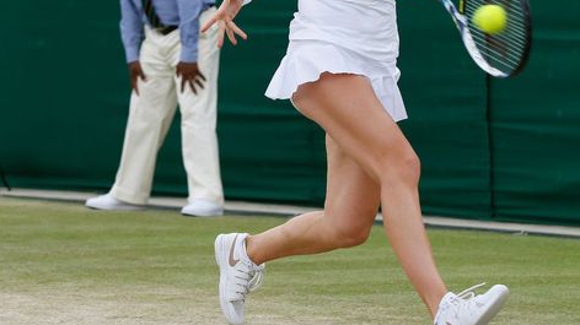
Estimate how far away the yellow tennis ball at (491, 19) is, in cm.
1313.3
